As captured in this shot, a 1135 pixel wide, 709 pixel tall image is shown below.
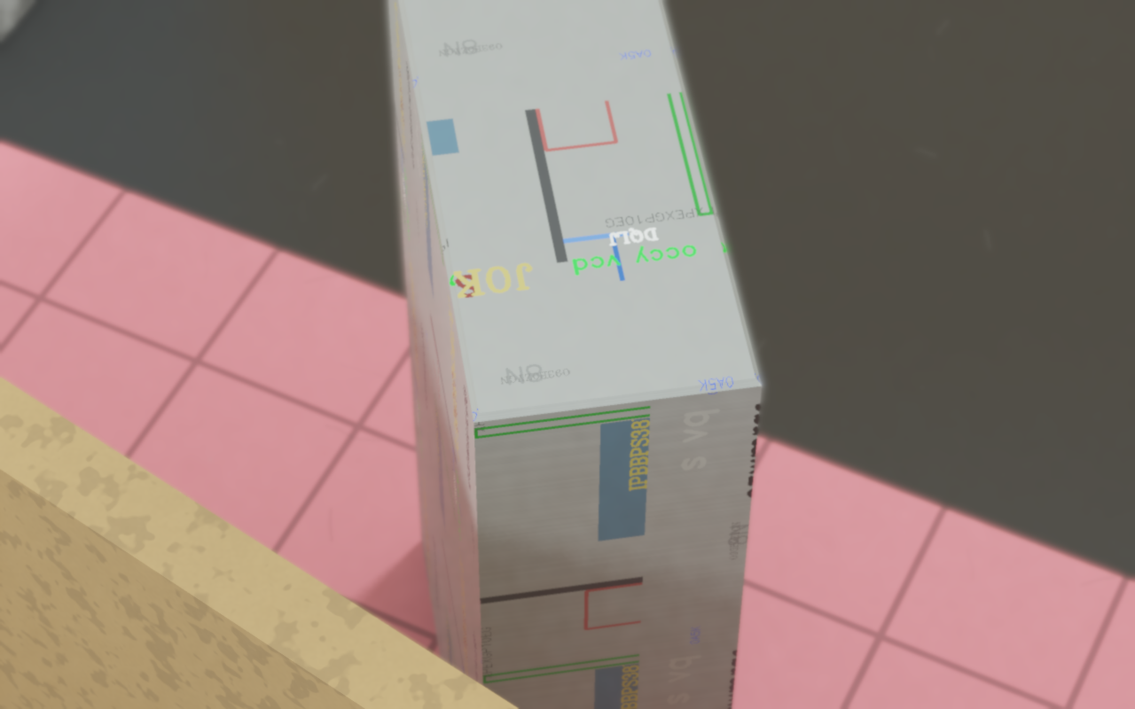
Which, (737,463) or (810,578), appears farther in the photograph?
(810,578)

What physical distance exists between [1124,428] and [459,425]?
1.226m

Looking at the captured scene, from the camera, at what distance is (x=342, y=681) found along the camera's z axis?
0.339 metres

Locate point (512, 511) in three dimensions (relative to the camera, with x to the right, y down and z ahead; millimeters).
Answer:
(-7, 21, 387)

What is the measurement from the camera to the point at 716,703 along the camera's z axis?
17.09 inches

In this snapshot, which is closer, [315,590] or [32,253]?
[315,590]

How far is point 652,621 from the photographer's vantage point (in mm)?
413

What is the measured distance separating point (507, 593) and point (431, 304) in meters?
0.050

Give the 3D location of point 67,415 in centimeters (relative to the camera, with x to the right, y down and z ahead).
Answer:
(-10.0, 1.2, 57.6)

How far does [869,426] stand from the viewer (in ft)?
5.188

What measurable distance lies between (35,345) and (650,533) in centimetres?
22.7

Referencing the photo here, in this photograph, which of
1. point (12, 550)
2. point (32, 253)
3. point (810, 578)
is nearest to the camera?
point (12, 550)

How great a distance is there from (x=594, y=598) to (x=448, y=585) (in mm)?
77

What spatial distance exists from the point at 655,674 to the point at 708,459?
5.3 cm

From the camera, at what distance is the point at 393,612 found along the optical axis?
547mm

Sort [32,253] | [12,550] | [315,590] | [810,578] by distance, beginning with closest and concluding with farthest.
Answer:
1. [315,590]
2. [12,550]
3. [810,578]
4. [32,253]

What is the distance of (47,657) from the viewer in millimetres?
392

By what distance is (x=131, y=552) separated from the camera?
350mm

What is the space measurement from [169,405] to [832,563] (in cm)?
13.6

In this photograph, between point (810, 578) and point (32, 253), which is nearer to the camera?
point (810, 578)

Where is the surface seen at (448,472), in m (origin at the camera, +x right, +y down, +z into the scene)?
(-0.018, 0.018, 0.440)

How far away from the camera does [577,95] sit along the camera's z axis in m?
0.404

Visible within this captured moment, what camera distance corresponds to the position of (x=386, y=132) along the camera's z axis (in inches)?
67.54
